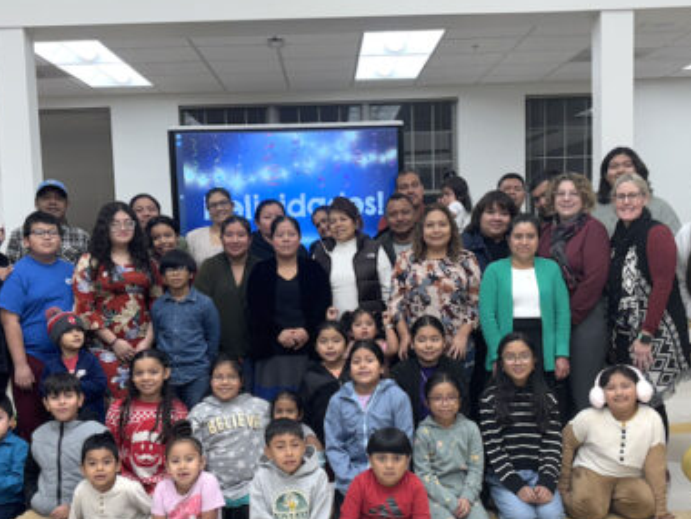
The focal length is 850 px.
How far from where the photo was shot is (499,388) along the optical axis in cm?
364

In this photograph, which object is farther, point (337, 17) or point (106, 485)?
point (337, 17)

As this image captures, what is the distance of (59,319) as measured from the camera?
3.76 m

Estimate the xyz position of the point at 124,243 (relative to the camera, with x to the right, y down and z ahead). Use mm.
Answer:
(-1011, -72, 3886)

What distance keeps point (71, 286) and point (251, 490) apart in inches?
57.1

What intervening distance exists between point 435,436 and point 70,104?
636 centimetres

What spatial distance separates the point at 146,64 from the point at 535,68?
3438 mm

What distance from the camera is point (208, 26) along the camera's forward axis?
16.9ft

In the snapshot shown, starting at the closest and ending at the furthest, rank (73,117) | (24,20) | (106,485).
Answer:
(106,485) < (24,20) < (73,117)

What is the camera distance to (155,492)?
3073 millimetres

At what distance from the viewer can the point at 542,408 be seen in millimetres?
3584

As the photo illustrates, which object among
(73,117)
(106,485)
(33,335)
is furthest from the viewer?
(73,117)

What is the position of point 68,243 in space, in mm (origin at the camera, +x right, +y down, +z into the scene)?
(-1436, -82, 4397)

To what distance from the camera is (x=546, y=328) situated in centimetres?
378

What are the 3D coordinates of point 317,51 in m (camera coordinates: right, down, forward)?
(-0.23, -1.65, 6.91)

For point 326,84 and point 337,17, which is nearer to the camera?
point 337,17

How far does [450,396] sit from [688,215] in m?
6.30

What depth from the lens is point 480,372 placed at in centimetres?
400

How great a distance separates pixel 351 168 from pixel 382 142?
30 cm

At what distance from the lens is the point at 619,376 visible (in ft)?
11.4

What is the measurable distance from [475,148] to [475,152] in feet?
0.12

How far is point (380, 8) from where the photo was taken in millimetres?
5021

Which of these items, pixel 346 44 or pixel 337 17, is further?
pixel 346 44
